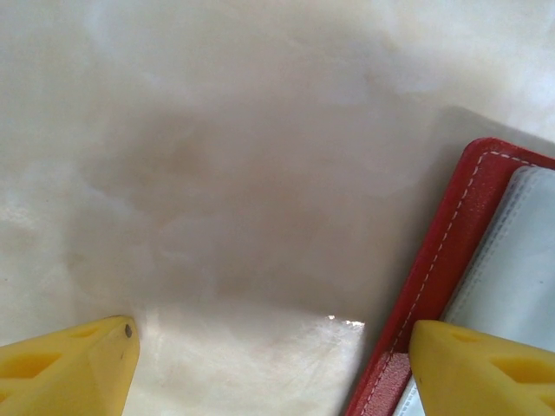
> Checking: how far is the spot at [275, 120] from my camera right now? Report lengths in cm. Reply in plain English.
The spot at [275, 120] has a depth from the camera of 8.5 centimeters.
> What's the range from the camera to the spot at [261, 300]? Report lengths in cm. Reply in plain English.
The distance between the lens and the spot at [261, 300] is 9.8 centimeters.
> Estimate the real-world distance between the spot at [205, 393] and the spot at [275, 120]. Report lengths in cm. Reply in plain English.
Taking depth into account, the spot at [205, 393] and the spot at [275, 120] are 8.5 centimeters apart.
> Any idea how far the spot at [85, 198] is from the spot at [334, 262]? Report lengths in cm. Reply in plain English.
Straight-line distance, the spot at [85, 198] to the spot at [334, 262]: 6.9 centimeters.
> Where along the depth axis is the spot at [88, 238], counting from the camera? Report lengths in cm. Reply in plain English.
From the viewpoint of this photo, the spot at [88, 238] is 9.1 centimeters away.
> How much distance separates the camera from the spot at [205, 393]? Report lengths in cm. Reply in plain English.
The camera is separated from the spot at [205, 393] by 10.5 centimeters.
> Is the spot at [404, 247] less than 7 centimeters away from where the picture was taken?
nope
